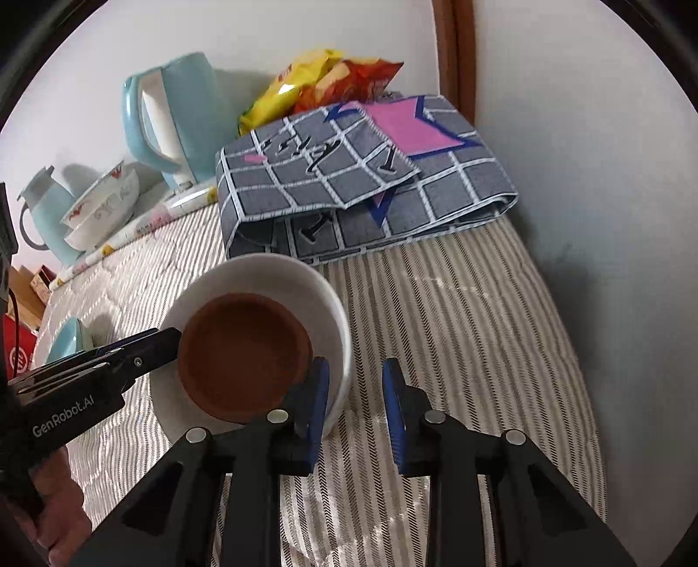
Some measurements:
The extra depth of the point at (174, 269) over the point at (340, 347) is 129 mm.
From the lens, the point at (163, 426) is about 103 mm away.
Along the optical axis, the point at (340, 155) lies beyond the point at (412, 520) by 114 mm.
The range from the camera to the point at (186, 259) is 253 mm.
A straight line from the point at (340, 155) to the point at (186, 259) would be 197 mm long.
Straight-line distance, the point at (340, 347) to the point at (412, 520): 113 mm.
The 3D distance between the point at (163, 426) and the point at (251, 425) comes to 82 mm.
